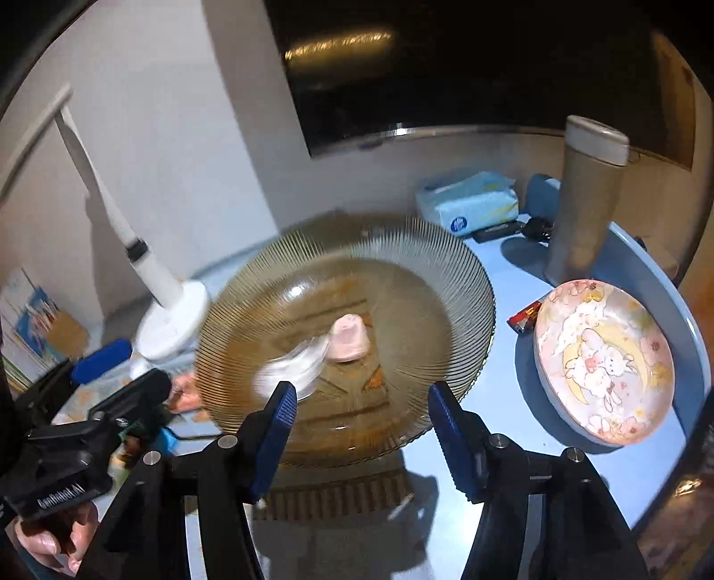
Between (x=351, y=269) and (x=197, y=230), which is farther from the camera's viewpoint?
(x=197, y=230)

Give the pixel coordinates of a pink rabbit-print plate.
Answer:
[607, 362]

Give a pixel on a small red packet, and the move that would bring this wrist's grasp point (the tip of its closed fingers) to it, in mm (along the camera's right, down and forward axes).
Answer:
(527, 315), offset (173, -36, 118)

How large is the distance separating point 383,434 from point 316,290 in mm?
190

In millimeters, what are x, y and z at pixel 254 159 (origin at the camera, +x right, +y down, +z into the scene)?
(-145, -214, 316)

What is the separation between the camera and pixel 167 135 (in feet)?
0.822

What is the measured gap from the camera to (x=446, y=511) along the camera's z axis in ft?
0.526

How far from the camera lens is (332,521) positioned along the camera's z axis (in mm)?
171

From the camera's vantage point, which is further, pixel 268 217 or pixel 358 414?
pixel 268 217

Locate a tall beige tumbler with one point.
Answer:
(585, 201)

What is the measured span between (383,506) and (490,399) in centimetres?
12.7

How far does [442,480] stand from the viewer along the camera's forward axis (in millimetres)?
178

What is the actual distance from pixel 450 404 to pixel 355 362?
0.567 feet

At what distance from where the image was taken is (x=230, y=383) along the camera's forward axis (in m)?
0.230

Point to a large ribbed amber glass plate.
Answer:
(429, 268)

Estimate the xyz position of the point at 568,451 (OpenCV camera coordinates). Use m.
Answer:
(0.068, 0.044, 0.061)

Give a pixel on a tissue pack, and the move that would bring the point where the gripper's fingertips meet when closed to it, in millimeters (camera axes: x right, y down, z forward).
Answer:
(469,201), offset (144, -186, 193)

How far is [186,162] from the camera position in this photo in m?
0.290

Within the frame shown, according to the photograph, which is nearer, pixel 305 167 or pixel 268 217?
pixel 305 167

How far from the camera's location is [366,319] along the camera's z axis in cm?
29.6

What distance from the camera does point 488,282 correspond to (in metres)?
0.198

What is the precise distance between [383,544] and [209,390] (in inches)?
7.40
